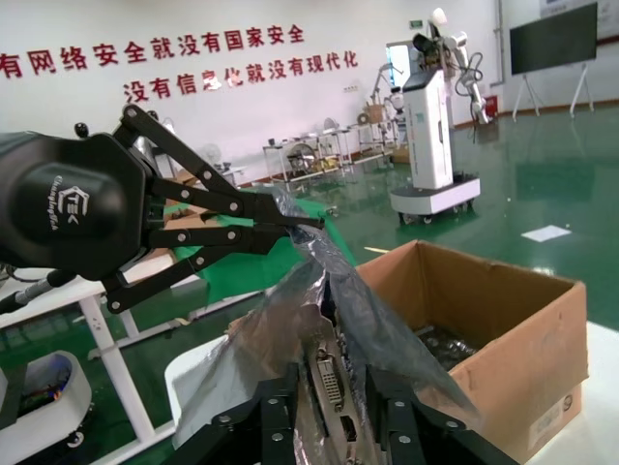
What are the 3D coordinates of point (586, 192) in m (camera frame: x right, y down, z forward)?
(2.309, -0.358, 3.146)

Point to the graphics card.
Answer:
[334,388]

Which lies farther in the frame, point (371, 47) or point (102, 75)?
point (371, 47)

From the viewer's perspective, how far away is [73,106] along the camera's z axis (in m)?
5.260

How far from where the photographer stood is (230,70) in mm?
6058

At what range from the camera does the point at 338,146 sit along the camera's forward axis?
21.394ft

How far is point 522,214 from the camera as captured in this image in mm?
2971

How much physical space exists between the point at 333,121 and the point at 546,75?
3979 mm

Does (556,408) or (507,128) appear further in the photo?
(507,128)

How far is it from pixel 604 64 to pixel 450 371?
312.37 inches

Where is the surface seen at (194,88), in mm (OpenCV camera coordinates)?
(-1827, -2289, 5909)

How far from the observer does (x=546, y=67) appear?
6.571 meters

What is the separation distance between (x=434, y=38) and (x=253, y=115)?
3923 mm

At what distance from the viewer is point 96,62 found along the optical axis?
207.29 inches

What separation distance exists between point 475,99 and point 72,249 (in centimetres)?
332.3

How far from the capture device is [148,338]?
2.304m

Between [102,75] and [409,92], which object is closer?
[409,92]

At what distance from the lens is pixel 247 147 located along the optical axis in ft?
20.994
